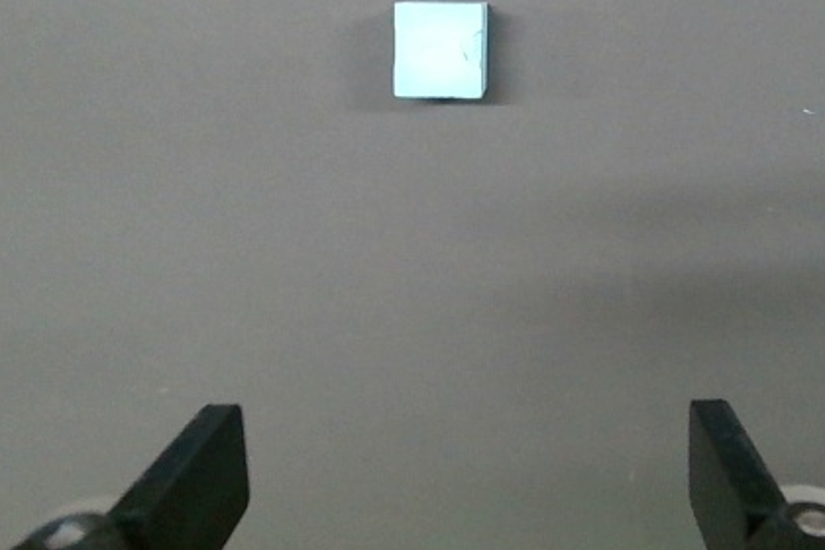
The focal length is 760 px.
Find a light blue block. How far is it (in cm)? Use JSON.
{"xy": [440, 36], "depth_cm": 50.6}
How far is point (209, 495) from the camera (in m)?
0.134
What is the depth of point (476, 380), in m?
0.607
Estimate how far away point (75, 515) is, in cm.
11.0
